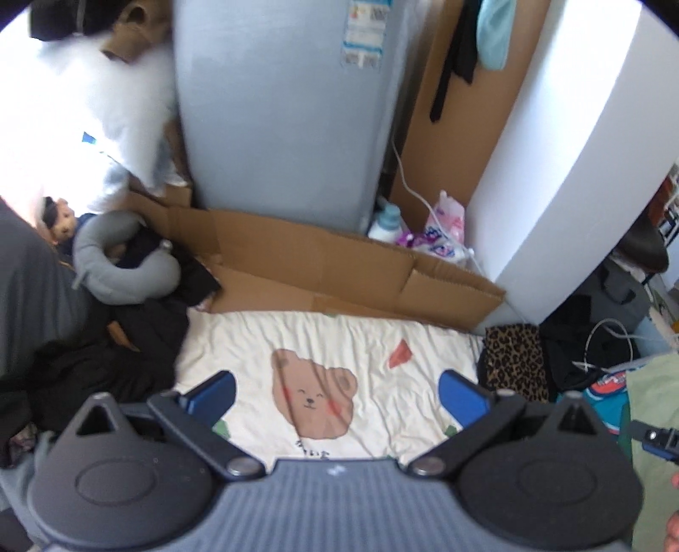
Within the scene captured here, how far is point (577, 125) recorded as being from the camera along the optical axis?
36.3 cm

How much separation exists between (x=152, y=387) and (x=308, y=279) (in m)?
0.484

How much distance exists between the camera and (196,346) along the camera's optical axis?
693 mm

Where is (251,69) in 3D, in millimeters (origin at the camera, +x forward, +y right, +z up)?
(440, -155, 419)

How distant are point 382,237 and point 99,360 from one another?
2.391ft

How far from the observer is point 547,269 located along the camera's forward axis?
606 mm

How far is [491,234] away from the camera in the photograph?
711 mm

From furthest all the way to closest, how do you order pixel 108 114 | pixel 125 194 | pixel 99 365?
pixel 125 194 → pixel 99 365 → pixel 108 114

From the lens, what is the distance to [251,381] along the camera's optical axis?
0.682m

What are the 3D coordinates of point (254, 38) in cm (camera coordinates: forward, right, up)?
(38.7, -14.3, 45.3)

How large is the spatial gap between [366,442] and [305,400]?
0.550 feet

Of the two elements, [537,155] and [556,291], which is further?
[556,291]

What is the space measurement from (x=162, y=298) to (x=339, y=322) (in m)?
0.454

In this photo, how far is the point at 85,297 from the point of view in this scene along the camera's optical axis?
0.552 m

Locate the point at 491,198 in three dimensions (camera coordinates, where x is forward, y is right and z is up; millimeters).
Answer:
(727, 414, 267)

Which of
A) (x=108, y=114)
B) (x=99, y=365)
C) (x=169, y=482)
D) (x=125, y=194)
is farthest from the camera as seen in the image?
(x=125, y=194)

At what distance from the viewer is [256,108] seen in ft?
1.671

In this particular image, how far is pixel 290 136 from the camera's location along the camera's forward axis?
1.829 feet

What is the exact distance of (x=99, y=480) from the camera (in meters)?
0.043

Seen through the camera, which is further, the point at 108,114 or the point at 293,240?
the point at 293,240

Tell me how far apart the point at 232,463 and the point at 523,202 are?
0.705 metres

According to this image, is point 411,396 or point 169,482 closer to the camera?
point 169,482

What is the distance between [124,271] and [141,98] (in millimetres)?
384
